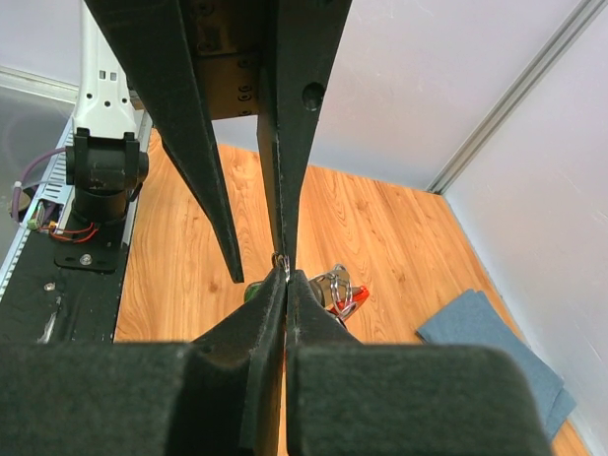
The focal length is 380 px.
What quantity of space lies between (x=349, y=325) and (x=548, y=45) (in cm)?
70.5

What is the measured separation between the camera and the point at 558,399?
0.618 m

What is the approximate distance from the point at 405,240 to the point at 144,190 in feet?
1.658

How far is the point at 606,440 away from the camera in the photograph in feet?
1.977

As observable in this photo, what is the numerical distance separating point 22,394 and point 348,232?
714mm

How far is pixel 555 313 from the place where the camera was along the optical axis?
0.706 meters

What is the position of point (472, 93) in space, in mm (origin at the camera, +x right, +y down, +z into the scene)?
(373, -299, 843)

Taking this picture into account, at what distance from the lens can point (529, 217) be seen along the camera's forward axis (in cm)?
78.3

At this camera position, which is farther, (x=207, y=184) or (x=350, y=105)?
(x=350, y=105)

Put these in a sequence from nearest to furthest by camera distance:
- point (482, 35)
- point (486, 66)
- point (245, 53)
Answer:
point (245, 53)
point (482, 35)
point (486, 66)

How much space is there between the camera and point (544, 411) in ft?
1.932

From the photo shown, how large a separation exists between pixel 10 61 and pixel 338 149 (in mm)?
646

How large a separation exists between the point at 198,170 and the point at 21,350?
0.103 meters

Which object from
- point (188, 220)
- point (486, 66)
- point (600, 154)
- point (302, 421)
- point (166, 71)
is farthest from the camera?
point (486, 66)

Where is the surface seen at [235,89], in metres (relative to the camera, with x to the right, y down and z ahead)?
(-0.026, -0.052, 0.143)

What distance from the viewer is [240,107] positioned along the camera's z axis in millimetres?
154

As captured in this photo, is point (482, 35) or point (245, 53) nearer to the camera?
point (245, 53)

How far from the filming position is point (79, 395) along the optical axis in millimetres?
31

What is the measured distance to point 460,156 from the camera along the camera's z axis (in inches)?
37.69

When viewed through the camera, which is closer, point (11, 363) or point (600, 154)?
point (11, 363)

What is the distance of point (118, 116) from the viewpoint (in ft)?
1.400

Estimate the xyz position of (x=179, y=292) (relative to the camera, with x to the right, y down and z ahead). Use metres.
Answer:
(-0.165, 0.085, 0.511)

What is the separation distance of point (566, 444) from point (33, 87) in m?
1.060
